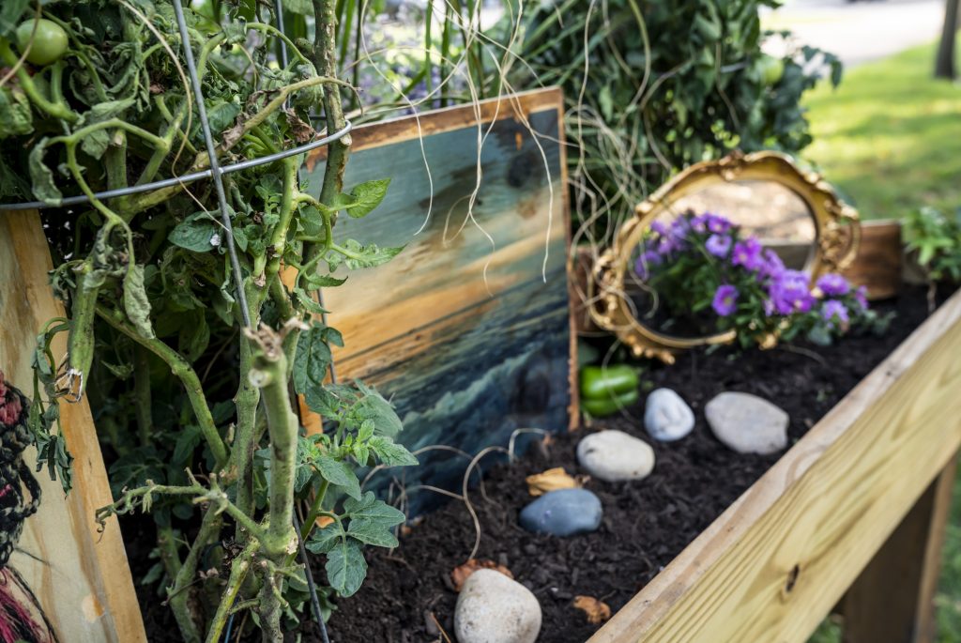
- the white rock at x=495, y=610_width: 7cm
- depth to the white rock at x=495, y=610: 104cm
- longer object the green tomato at x=607, y=380 vs the large pale stone at x=748, y=423: the large pale stone
- width (the mirror glass): 16cm
- the small white stone at x=615, y=455 longest dimension: 8cm
- the mirror glass at x=706, y=215 → the green tomato at x=607, y=380 length: 22cm
